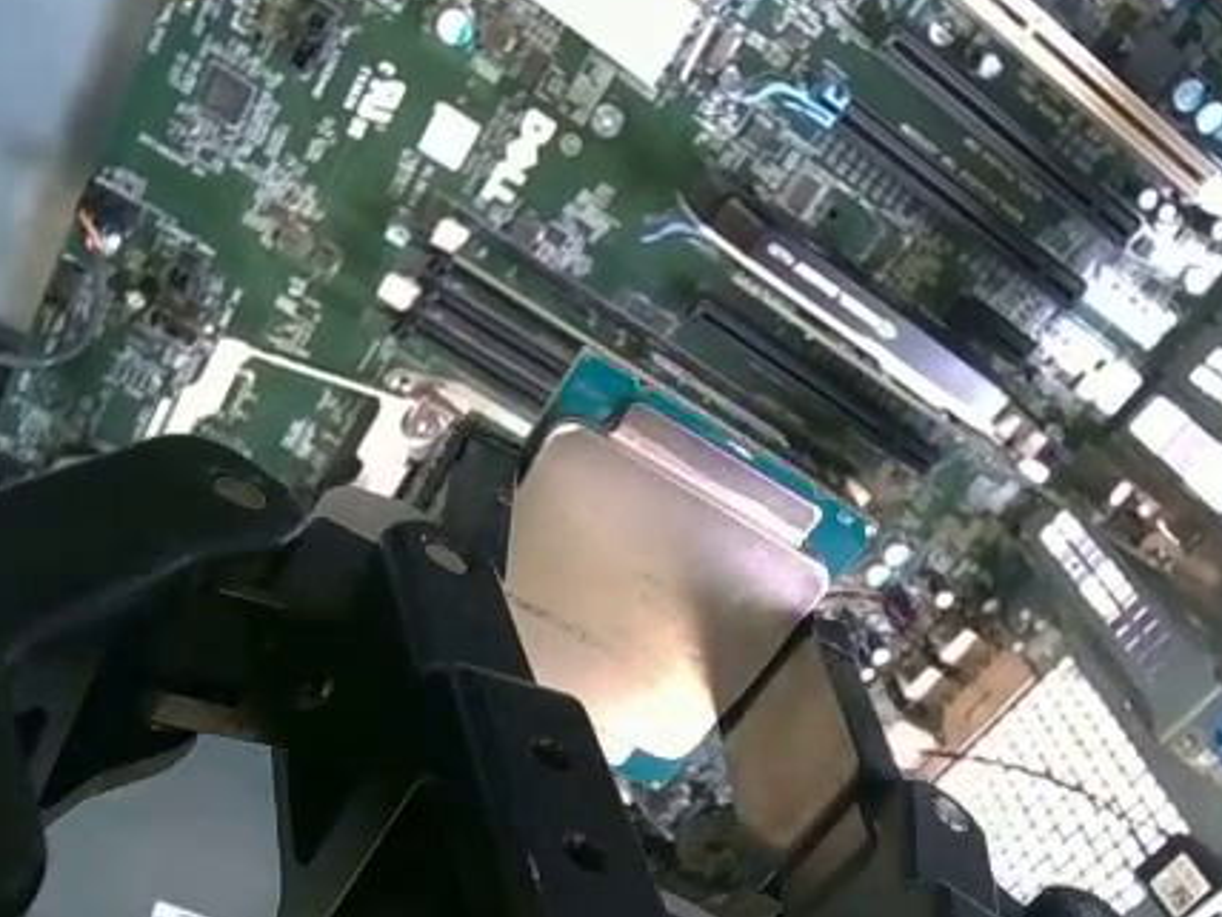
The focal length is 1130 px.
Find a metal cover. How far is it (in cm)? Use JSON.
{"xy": [655, 598], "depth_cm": 14.5}
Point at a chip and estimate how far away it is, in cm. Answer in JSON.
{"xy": [224, 92], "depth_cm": 28.9}
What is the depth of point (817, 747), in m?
0.137
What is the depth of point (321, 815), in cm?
9.9
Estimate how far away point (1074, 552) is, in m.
0.335
